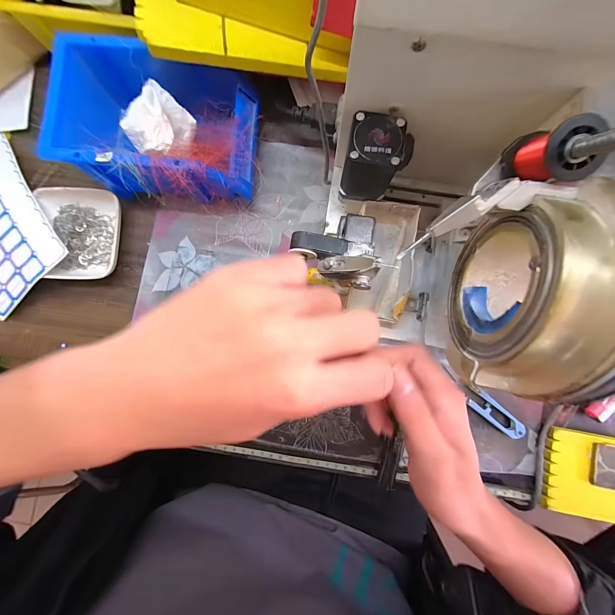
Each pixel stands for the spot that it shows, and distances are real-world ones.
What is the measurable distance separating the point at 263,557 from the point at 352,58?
47.4 cm

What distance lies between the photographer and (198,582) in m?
0.267

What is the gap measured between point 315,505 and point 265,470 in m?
0.086

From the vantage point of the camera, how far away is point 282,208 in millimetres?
326

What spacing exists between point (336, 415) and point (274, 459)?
0.264 feet

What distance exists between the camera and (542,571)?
18.5 centimetres

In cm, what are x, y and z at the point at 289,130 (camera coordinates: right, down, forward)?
(-2.2, -21.0, 33.3)

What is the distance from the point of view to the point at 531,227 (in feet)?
0.462

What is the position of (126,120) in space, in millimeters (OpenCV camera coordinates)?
(-174, -181, 271)

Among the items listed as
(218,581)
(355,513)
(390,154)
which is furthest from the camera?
(355,513)

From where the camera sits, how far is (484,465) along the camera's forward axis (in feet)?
0.989

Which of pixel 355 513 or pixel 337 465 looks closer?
pixel 337 465

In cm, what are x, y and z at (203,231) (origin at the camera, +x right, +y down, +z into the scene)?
(-12.0, -8.7, 32.2)

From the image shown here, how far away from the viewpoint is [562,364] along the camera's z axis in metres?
0.133

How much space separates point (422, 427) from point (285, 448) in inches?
7.14

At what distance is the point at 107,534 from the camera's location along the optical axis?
0.250 meters

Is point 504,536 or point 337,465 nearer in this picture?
point 504,536

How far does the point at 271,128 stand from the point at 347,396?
1.099 feet

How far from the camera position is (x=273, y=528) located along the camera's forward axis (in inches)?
13.55

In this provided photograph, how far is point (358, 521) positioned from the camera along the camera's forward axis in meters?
0.392

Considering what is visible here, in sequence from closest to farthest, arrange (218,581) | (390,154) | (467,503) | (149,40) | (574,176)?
(574,176) → (467,503) → (390,154) → (149,40) → (218,581)

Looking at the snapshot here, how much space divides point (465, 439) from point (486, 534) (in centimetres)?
6.4

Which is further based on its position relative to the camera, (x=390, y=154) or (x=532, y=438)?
(x=532, y=438)
